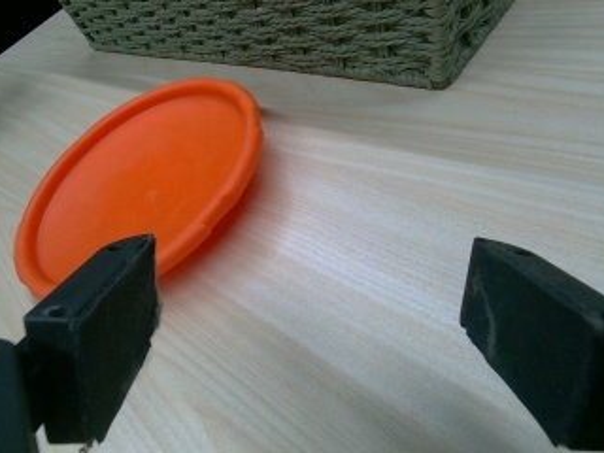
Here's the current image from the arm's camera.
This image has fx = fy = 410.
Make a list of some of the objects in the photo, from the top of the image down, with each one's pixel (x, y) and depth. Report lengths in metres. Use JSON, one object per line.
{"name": "green woven basket", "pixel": [427, 44], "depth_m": 0.188}
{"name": "orange plastic plate", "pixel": [170, 161], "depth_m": 0.236}

